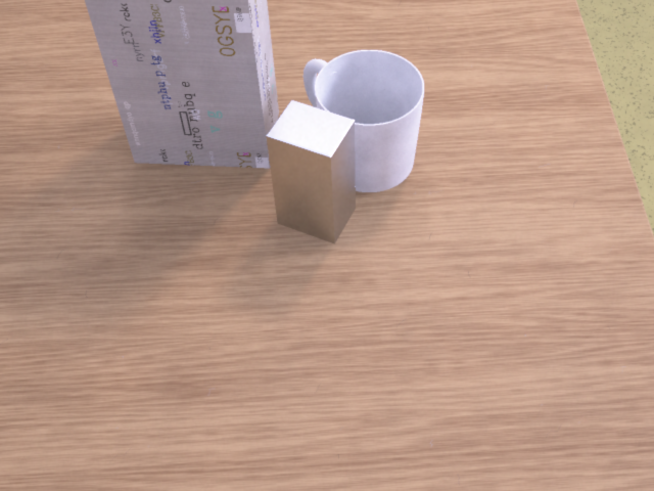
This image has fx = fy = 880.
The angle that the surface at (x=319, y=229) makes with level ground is 90 deg.
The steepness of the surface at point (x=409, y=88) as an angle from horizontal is 87 deg.
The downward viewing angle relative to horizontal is 53 deg.
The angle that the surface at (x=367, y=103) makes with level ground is 86 deg.
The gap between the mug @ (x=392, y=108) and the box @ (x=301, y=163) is 1 cm.
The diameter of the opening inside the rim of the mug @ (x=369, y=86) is 7 cm.
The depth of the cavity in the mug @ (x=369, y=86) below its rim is 7 cm.
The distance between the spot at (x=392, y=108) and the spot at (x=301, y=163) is 13 cm.
